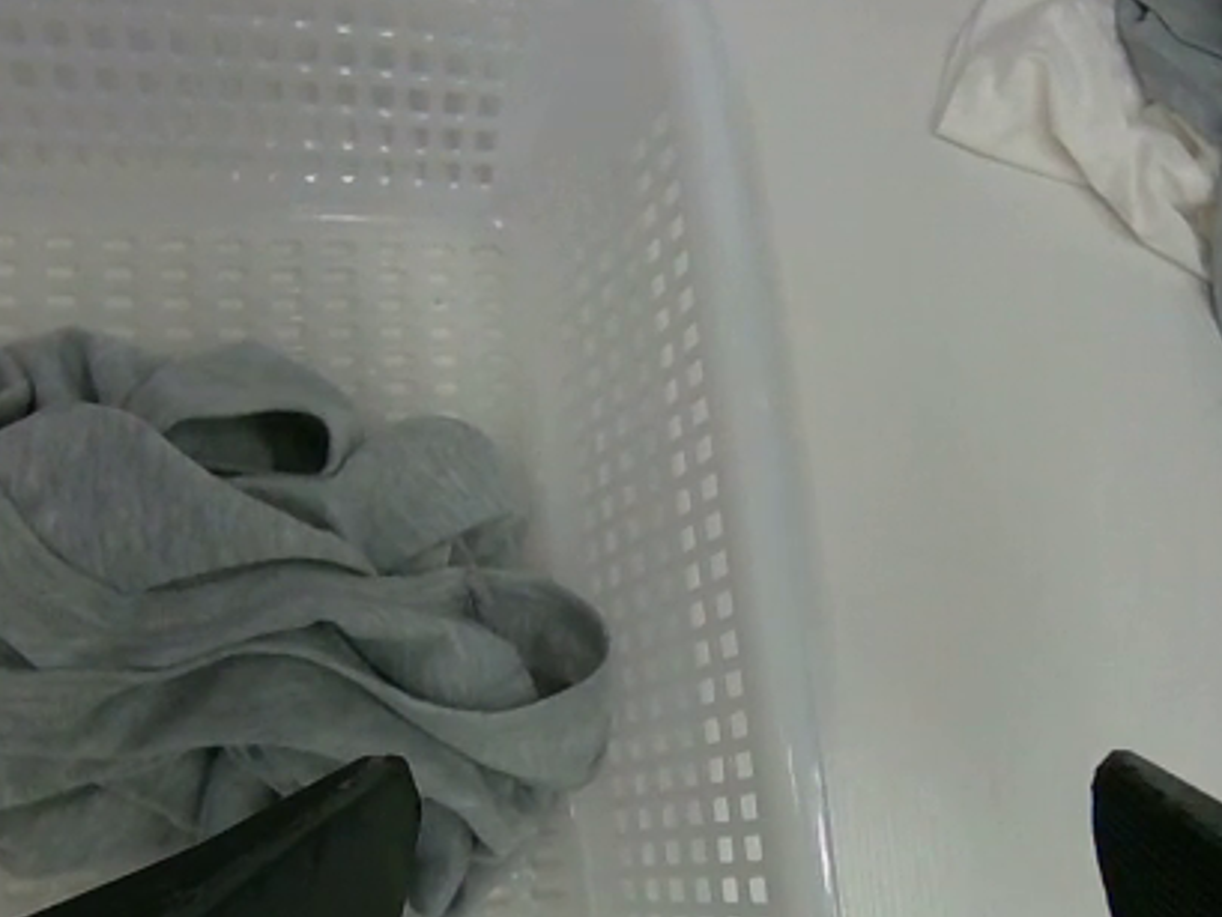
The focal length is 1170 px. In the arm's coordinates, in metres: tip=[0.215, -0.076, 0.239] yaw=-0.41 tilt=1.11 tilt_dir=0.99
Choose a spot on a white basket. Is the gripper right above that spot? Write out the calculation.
White basket: at (425, 153)
Spot straight below the gripper: (534, 840)
Gap right in the picture ≈ -0.042 m
Gap up in the picture ≈ 0.209 m
Picture right, in the arm's axes = (cos(yaw), sin(yaw)) = (cos(-0.41), sin(-0.41)) = (0.917, -0.399)
Picture up, in the arm's axes = (-sin(yaw), cos(yaw)) = (0.399, 0.917)
Move = gap right × picture right + gap up × picture up = -0.042 × (0.917, -0.399) + 0.209 × (0.399, 0.917) = (0.045, 0.208) m
Goal = tip + move = (0.215, -0.076) + (0.045, 0.208) = (0.260, 0.132) m
Length of the move = √(0.045² + 0.208²) = 0.213 m
Lined up (within 0.02 m)? 0.213 ≥ 0.02, so no
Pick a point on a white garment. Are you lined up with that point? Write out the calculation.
White garment: at (1041, 94)
Spot straight below the gripper: (534, 840)
Gap right in the picture ≈ 0.187 m
Gap up in the picture ≈ 0.290 m
Picture right, in the arm's axes = (cos(yaw), sin(yaw)) = (cos(-0.41), sin(-0.41)) = (0.917, -0.399)
Picture up, in the arm's axes = (-sin(yaw), cos(yaw)) = (0.399, 0.917)
Move = gap right × picture right + gap up × picture up = 0.187 × (0.917, -0.399) + 0.290 × (0.399, 0.917) = (0.287, 0.191) m
Goal = tip + move = (0.215, -0.076) + (0.287, 0.191) = (0.502, 0.115) m
Length of the move = √(0.287² + 0.191²) = 0.345 m
Lined up (within 0.02 m)? 0.345 ≥ 0.02, so no
